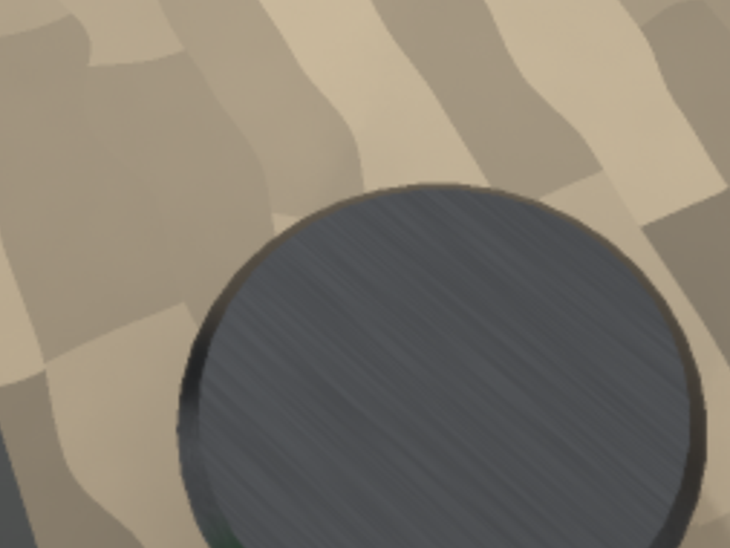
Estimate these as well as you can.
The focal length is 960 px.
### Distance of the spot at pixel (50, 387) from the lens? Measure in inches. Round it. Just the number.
7

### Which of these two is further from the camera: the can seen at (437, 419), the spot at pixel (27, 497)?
spot at pixel (27, 497)

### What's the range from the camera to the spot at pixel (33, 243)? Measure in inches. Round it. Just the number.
8

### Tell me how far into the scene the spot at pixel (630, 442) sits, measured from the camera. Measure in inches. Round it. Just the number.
6

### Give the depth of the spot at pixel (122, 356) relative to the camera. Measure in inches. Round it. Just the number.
8

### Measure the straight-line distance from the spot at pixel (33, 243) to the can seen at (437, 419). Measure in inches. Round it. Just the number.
4

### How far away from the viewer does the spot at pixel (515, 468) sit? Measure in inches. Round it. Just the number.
6

